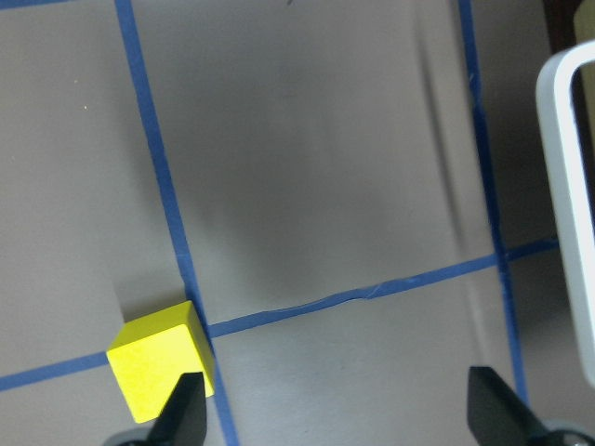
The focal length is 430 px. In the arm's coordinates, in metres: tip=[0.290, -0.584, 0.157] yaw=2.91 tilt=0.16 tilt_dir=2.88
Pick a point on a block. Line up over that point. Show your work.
Block: at (160, 346)
Where the gripper would land: (283, 278)
Gap right in the picture ~ -0.082 m
Gap up in the picture ~ -0.028 m
Picture right, in the arm's axes = (cos(yaw), sin(yaw)) = (cos(2.91), sin(2.91)) = (-0.973, 0.230)
Picture up, in the arm's axes = (-sin(yaw), cos(yaw)) = (-0.230, -0.973)
Move = gap right * picture right + gap up * picture up = -0.082 * (-0.973, 0.230) + (-0.028) * (-0.230, -0.973) = (0.086, 0.008) m
New position = tip + move = (0.290, -0.584) + (0.086, 0.008) = (0.376, -0.576) m
Distance to move = sqrt(0.086**2 + 0.008**2) = 0.086 m
Already lined up (within 0.02 m)? 0.086 >= 0.02, so no
